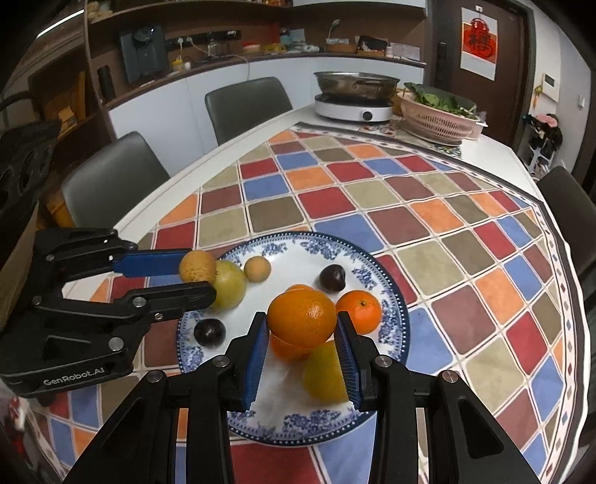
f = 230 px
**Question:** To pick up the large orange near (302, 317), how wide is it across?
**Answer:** 3.5cm

